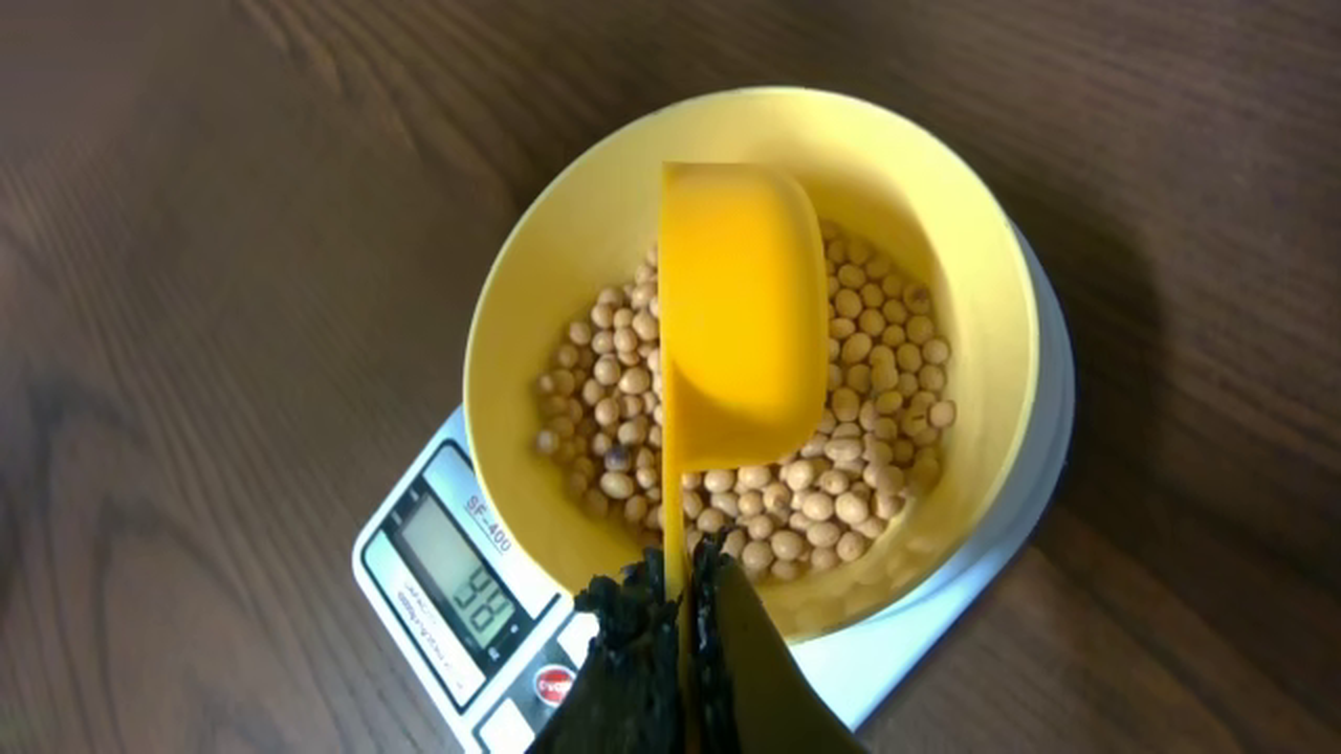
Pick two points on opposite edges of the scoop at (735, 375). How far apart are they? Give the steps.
Real size ≈ 3.0 cm
Endpoints: (662, 377), (825, 374)
Size in pixels = √((825 - 662)² + (377 - 374)²) = 163 px
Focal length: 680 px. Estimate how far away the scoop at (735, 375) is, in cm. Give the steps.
Depth = focal length × real size / size in pixels = 680 × 3.0 / 163 = 12.5 cm
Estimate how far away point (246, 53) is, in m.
0.381
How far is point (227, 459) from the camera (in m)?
0.291
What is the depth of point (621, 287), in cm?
19.3
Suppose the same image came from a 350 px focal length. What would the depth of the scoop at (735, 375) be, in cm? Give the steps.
Depth = focal length × real size / size in pixels = 350 × 3.0 / 163 = 6.4 cm
